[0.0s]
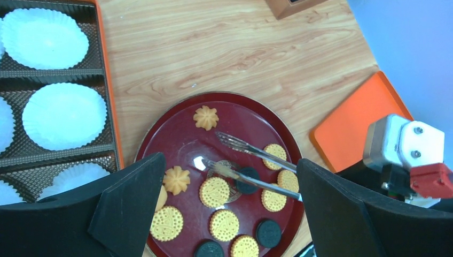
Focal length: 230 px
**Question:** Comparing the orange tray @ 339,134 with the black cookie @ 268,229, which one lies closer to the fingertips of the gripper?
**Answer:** the black cookie

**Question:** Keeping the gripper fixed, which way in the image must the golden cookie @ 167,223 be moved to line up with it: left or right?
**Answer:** right

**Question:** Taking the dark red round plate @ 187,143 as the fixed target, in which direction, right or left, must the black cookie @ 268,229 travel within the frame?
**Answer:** left

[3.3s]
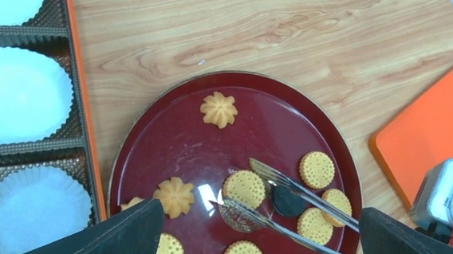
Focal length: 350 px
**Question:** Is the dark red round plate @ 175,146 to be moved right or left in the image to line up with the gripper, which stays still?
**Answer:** right

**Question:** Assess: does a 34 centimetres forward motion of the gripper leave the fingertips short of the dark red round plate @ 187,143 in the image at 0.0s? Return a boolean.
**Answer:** false

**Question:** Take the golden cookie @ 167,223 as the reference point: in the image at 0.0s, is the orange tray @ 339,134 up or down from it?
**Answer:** up

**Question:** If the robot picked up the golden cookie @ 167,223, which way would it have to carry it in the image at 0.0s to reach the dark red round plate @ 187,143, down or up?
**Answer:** up

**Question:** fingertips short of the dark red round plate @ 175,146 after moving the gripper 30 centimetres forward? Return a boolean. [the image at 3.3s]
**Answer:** false

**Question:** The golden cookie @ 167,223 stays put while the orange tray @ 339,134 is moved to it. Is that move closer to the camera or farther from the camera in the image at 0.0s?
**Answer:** closer

